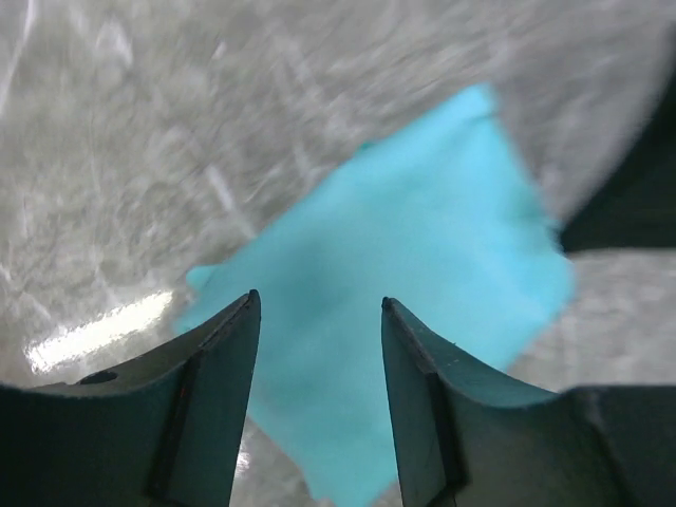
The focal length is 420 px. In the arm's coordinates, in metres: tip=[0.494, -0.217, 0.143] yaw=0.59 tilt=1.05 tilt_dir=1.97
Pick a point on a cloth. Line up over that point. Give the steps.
Cloth: pixel (430, 221)
Spot straight below the gripper: (276, 306)
Gap right in the image ≈ 0.101 m
Gap up in the image ≈ 0.057 m
Image right, in the arm's axes = (cos(yaw), sin(yaw)) = (cos(0.59), sin(0.59)) = (0.831, 0.556)
Image up, in the arm's axes = (-sin(yaw), cos(yaw)) = (-0.556, 0.831)
Move = gap right × image right + gap up × image up = 0.101 × (0.831, 0.556) + 0.057 × (-0.556, 0.831) = (0.052, 0.104) m
Target = tip + move = (0.494, -0.217) + (0.052, 0.104) = (0.546, -0.113) m
Length of the move = √(0.052² + 0.104²) = 0.116 m
Already lined up (within 0.02 m)? 0.116 ≥ 0.02, so no
